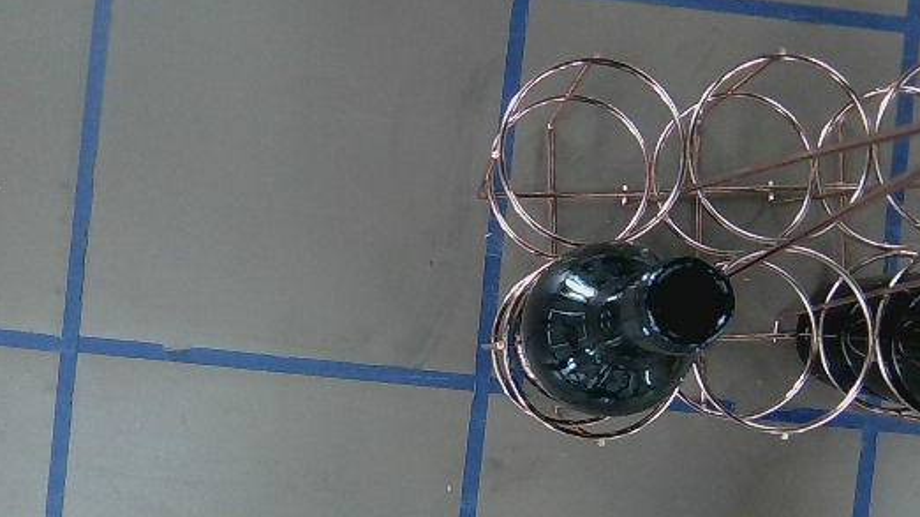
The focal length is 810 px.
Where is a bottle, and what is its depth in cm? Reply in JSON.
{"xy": [652, 327], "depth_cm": 23.1}
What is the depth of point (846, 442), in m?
0.488
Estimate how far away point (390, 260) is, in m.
0.480
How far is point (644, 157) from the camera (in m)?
0.481
